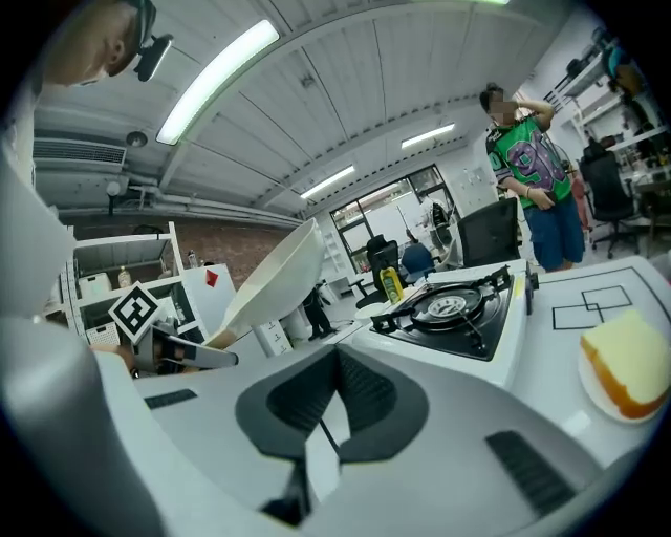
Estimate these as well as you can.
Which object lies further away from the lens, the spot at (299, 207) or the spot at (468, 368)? Out of the spot at (299, 207) and the spot at (468, 368), the one further from the camera is the spot at (299, 207).
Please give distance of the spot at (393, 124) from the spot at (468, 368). Going straight from the spot at (393, 124) to the spot at (468, 368) covers 3.28 m.
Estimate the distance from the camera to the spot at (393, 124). The estimated depth of the spot at (393, 124) from the camera is 2.06 m.
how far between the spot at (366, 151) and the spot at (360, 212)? Measured in 3D, the distance from the spot at (366, 151) to the spot at (360, 212) is 1.61 m.
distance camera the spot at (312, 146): From the lens, the spot at (312, 146) is about 2.19 m away.
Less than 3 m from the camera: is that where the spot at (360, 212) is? no
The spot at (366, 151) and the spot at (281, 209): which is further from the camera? Between the spot at (366, 151) and the spot at (281, 209), the greater distance from the camera belongs to the spot at (281, 209).
